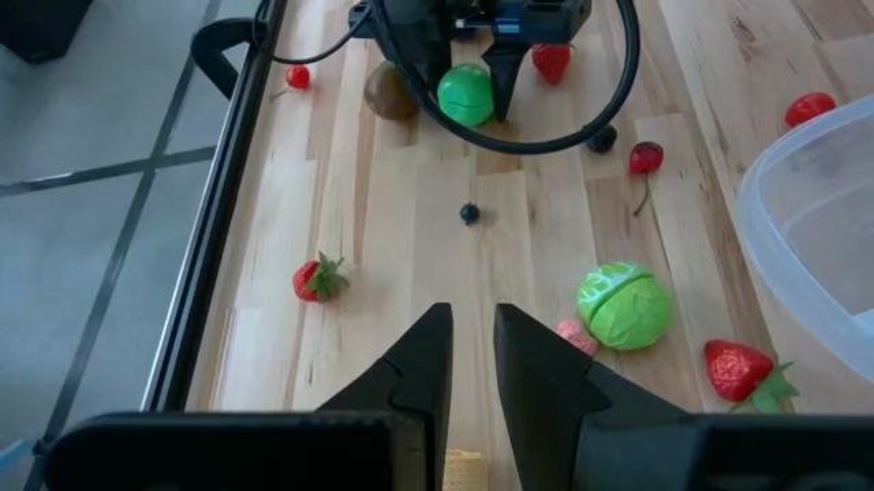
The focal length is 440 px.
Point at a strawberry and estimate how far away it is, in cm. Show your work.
Location: (317, 281)
Opposite edges: (298, 295), (338, 266)
Size in pixels = sqrt((338 - 298)^2 + (295 - 266)^2) = 49 px
True size ≈ 3.7 cm
Distance from the camera = focal length * true size / size in pixels = 440 * 3.7 / 49 = 33.2 cm
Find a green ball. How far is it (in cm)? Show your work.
Location: (623, 299)
Opposite edges: (598, 269), (651, 343)
Size in pixels = sqrt((651 - 598)^2 + (343 - 269)^2) = 91 px
True size ≈ 5.1 cm
Distance from the camera = focal length * true size / size in pixels = 440 * 5.1 / 91 = 24.7 cm
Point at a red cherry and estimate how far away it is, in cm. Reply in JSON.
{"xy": [814, 104], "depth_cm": 29.5}
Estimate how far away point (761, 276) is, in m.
0.268
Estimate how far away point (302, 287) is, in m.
0.326
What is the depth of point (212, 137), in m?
1.872
